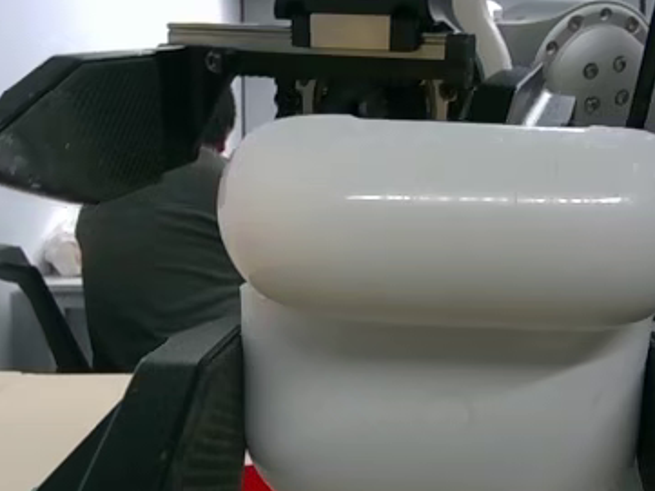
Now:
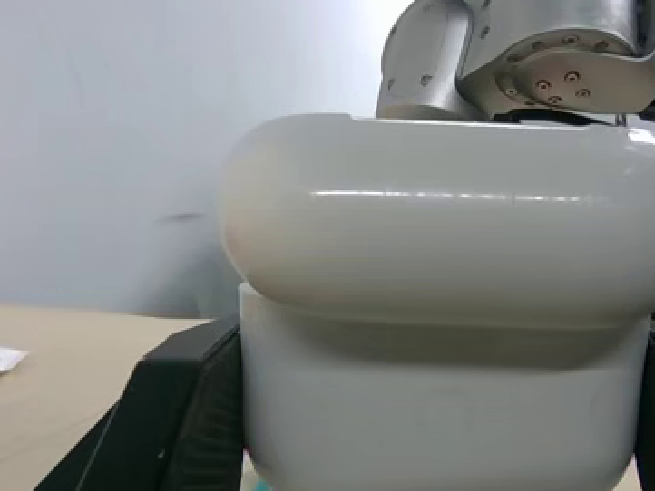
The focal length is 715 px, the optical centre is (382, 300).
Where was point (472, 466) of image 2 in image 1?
moved
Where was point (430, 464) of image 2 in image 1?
moved
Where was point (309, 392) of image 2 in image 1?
moved
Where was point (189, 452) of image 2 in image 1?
on the gripper
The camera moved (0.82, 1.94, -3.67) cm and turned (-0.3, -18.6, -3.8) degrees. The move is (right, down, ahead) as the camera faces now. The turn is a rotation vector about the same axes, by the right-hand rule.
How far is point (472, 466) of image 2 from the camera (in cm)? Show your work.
In image 1: it moved, so can't triangulate
Estimated depth ≈ 8.6 cm
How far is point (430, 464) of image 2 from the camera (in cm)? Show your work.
In image 1: it moved, so can't triangulate
Estimated depth ≈ 8.6 cm
